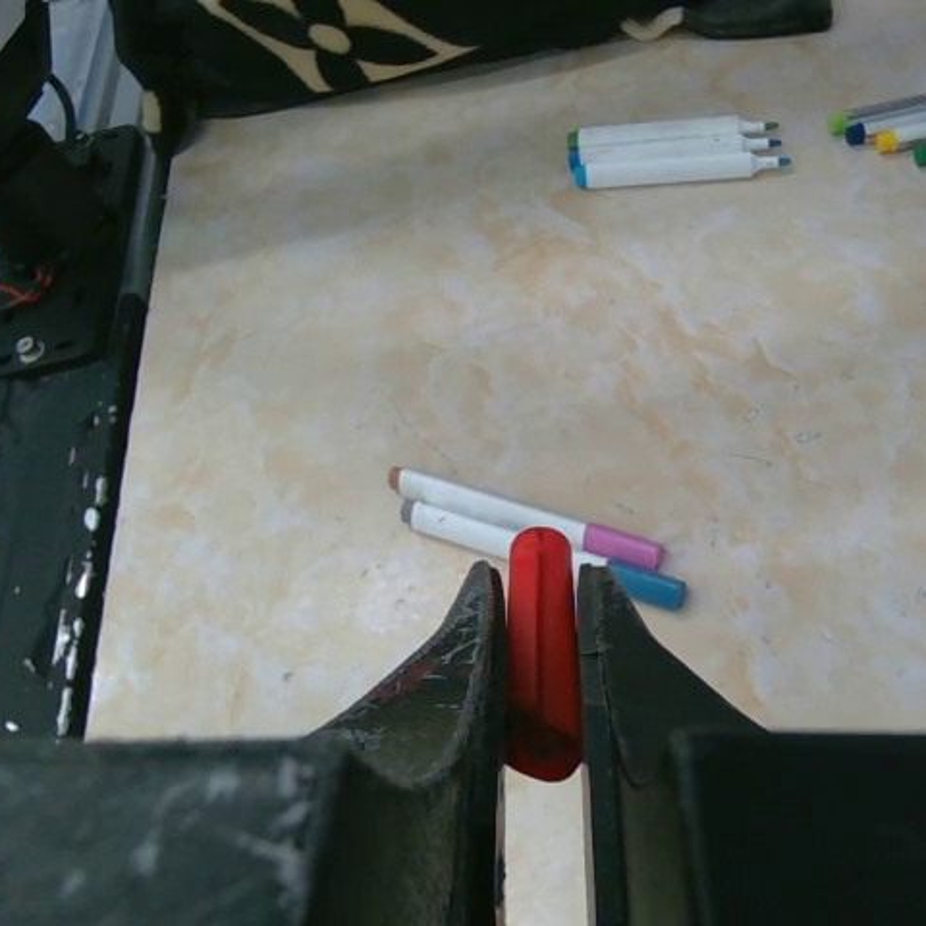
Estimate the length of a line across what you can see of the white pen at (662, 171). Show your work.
Real size ≈ 11.0 cm
Opposite edges: (576, 178), (789, 162)
Apparent size = √((789 - 576)² + (178 - 162)²) = 214 px
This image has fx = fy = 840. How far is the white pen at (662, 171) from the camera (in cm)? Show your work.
Depth = focal length × real size / apparent size = 840 × 11.0 / 214 = 43.2 cm
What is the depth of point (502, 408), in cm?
37.9
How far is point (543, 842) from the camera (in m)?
0.281
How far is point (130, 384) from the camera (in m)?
0.428
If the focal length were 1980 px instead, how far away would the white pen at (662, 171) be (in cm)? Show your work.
Depth = focal length × real size / apparent size = 1980 × 11.0 / 214 = 101.8 cm
